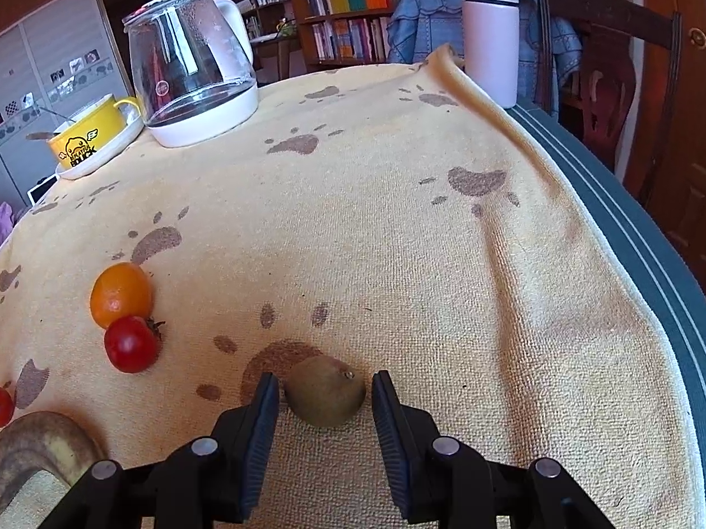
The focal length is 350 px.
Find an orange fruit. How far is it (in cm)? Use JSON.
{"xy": [124, 291], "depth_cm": 16.2}
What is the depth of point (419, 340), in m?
0.143
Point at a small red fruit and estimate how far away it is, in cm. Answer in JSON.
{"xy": [130, 339], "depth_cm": 14.5}
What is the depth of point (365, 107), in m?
0.310
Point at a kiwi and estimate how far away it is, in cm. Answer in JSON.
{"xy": [323, 389], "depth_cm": 11.1}
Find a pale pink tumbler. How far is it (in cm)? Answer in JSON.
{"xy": [491, 26], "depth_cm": 24.4}
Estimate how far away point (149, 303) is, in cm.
17.7
